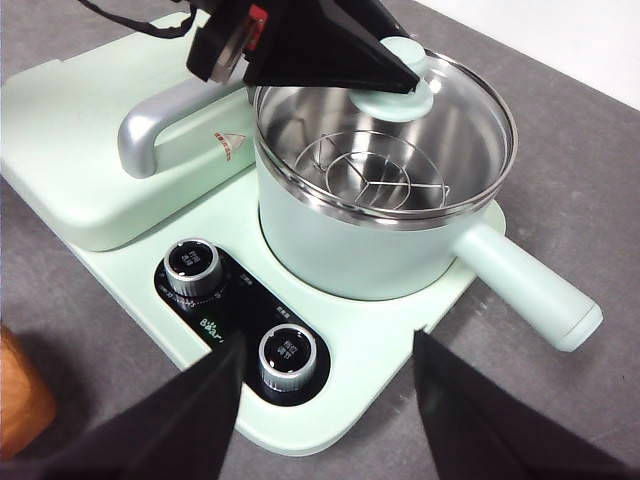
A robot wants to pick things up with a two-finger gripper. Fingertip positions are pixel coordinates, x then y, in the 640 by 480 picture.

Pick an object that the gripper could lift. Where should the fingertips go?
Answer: [[240, 359], [332, 364]]

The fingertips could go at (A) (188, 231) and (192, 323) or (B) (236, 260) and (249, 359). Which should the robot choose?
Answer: A

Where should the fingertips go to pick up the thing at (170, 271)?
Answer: [[194, 235], [196, 316]]

